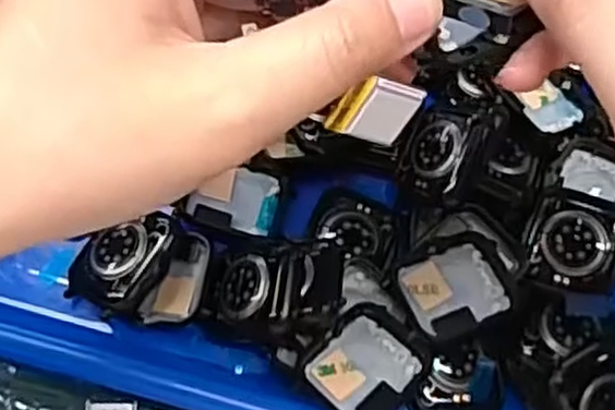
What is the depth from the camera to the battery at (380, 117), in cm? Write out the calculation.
Edges: (322, 126), (426, 95)
Real size parallel to the image plane ≈ 2.7 cm
Apparent size = √((426 − 322)² + (126 − 95)²) = 109 px
Focal length ≈ 770 px
Distance = focal length × real size ÷ apparent size = 770 × 2.7 ÷ 109 = 19.1 cm
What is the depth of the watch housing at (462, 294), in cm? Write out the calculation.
Edges: (408, 310), (502, 261)
Real size parallel to the image plane ≈ 4.1 cm
Apparent size = √((502 − 408)² + (310 − 261)²) = 106 px
Distance = focal length × real size ÷ apparent size = 770 × 4.1 ÷ 106 = 29.8 cm
